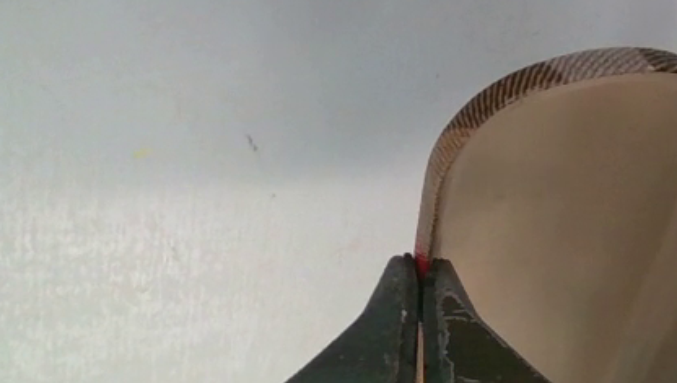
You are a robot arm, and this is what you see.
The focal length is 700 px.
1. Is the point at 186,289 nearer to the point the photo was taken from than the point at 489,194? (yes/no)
No
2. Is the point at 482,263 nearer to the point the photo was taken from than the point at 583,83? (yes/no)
No
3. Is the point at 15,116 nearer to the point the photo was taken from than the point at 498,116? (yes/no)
No
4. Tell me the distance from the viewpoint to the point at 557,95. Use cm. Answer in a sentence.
The image puts the point at 557,95 at a depth of 11.6 cm.
